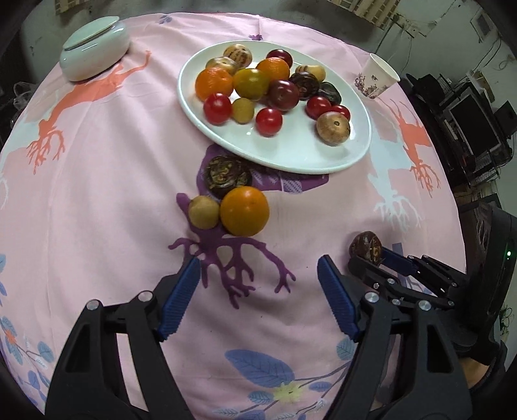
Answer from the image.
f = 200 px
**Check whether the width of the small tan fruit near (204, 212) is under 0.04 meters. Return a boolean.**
True

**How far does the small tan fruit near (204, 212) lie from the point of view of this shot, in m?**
About 0.151 meters.

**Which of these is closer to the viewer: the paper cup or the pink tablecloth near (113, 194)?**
The pink tablecloth.

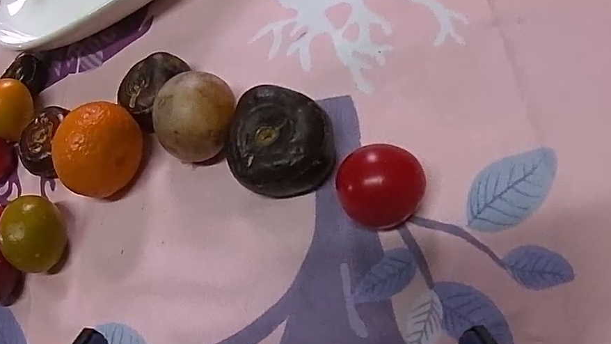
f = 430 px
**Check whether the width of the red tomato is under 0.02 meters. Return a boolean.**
False

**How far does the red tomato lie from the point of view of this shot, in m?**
About 0.148 meters.

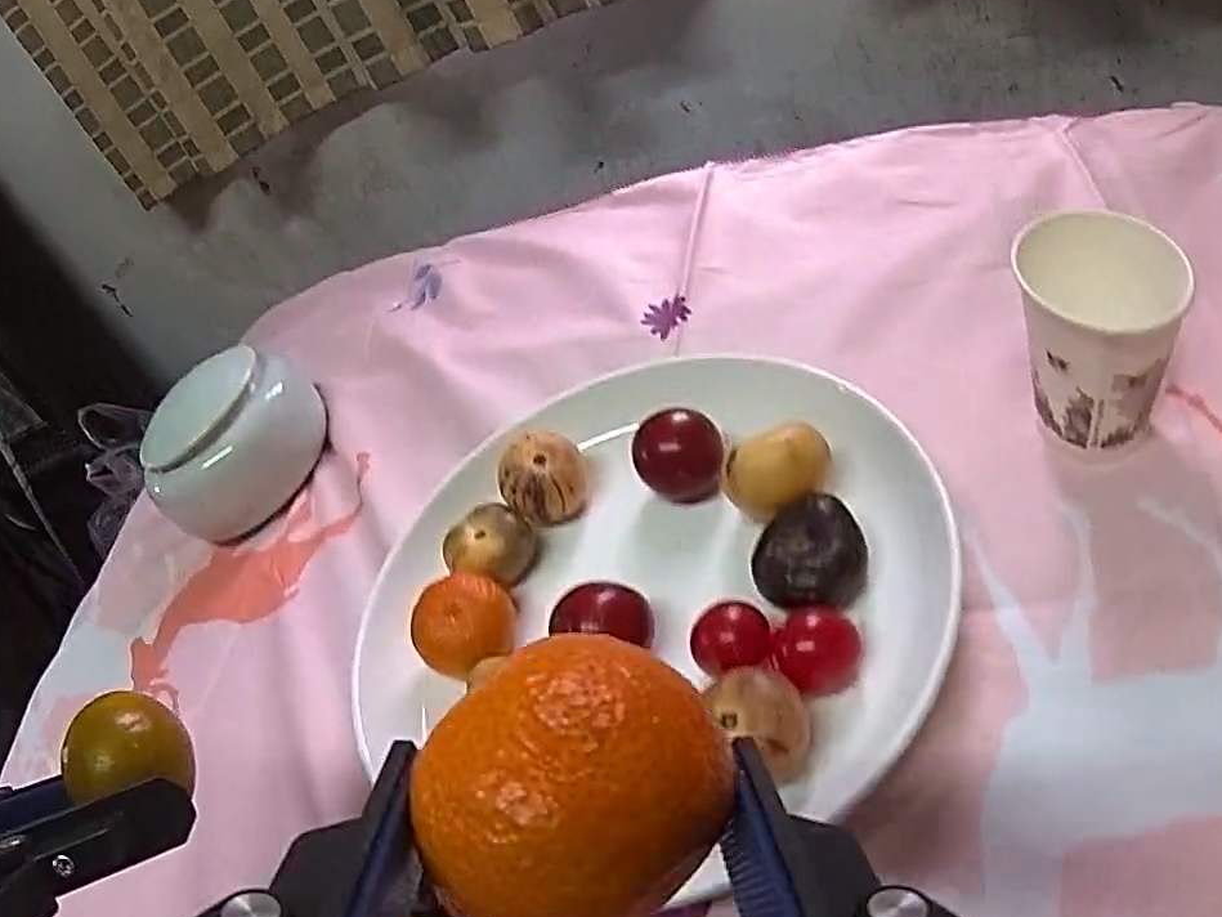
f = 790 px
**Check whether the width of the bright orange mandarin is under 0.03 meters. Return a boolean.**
False

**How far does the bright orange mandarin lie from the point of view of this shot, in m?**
About 0.096 meters.

